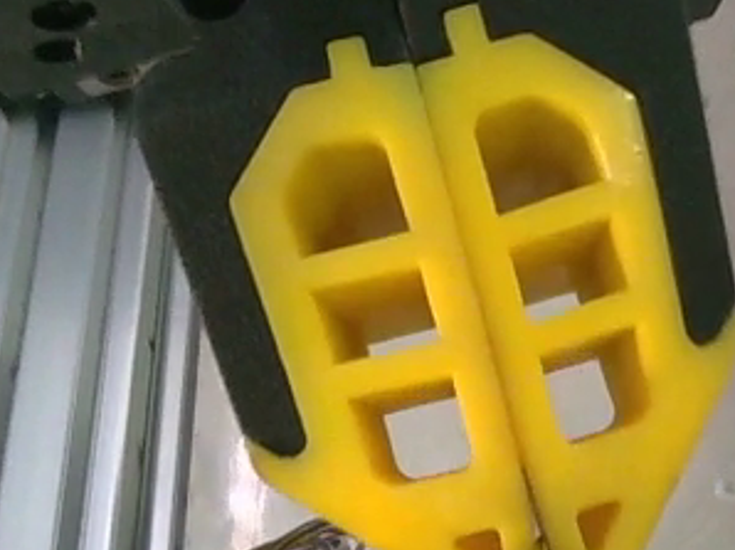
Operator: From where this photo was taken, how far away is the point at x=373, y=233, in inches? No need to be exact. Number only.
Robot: 4
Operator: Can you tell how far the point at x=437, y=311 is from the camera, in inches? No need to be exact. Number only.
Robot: 4
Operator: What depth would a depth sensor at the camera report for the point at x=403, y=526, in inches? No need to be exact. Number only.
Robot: 4
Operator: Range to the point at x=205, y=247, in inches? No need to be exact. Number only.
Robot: 4
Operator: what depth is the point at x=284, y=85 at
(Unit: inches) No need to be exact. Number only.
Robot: 4
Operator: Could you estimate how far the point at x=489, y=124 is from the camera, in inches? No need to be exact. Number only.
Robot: 4
